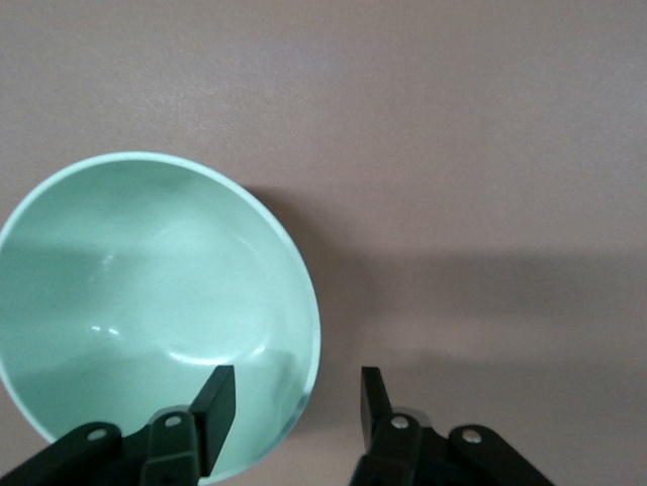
Input: The point at (76, 372) — depth, in inches?
Output: Approximately 6.6in.
Input: Range to the green bowl seen at (143, 293), in inches?
Output: Approximately 7.4in.
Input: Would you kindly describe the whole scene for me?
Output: A pale mint-green bowl sits on a plain brownish-grey surface on the left side of the view. Two black gripper fingers reach in from the bottom edge, with the left one overlapping the bowl. The rest of the surface is empty apart from some soft shadows.
Input: Between the point at (54, 103) and the point at (9, 313), how far is it, in inches?
Output: Approximately 4.4in.
Input: Give me the depth of the point at (54, 103). Answer in inches.
Output: Approximately 7.8in.
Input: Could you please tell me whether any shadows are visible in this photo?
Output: Yes, there are soft shadows on the surface.
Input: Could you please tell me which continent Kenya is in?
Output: Kenya is in Africa.
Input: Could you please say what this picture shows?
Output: It shows a light green bowl on a plain surface, with the black fingers of a gripper in front.
